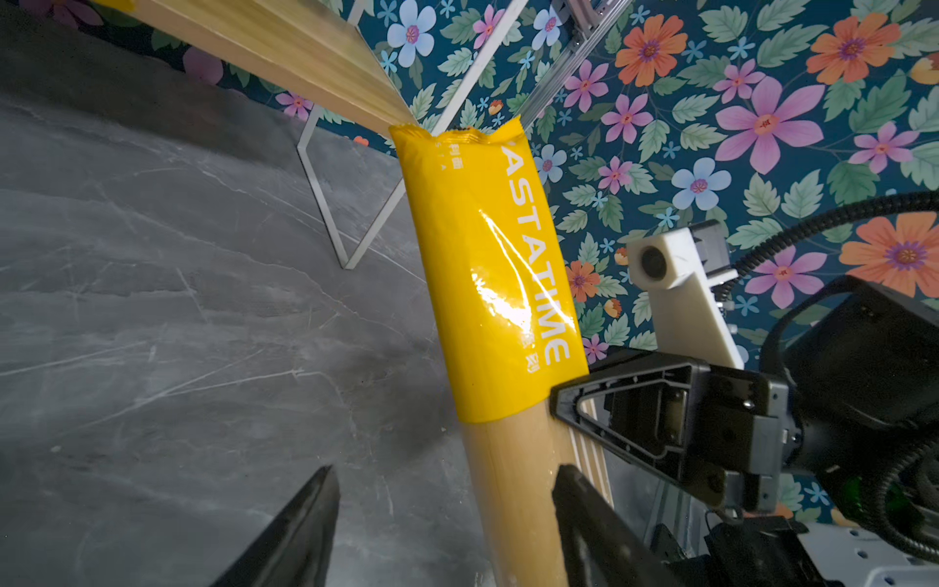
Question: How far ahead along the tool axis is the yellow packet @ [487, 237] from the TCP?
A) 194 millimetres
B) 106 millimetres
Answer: B

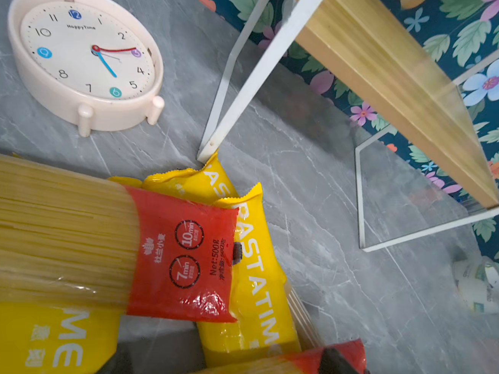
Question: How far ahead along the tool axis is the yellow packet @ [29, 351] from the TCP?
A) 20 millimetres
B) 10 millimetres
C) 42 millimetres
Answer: C

